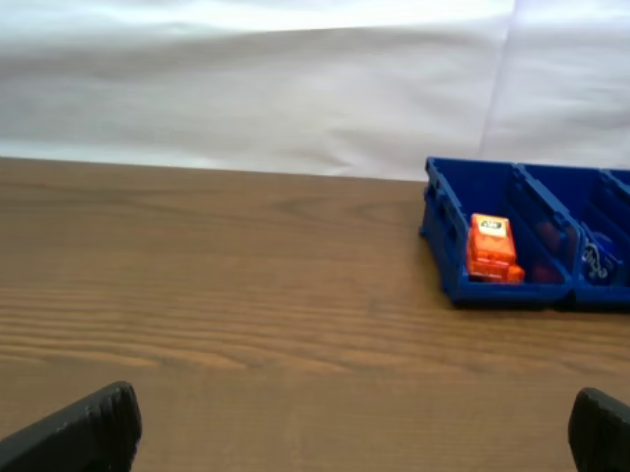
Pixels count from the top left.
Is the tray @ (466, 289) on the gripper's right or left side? Right
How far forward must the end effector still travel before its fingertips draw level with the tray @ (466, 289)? ~251 mm
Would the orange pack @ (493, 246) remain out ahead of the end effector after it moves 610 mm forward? Nope
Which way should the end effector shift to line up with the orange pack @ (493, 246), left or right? Right
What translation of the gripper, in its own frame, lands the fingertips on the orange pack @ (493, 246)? Right: 115 mm; down: 105 mm; forward: 301 mm
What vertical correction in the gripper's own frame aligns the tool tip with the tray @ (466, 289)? Down: 120 mm
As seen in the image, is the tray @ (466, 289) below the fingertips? Nope
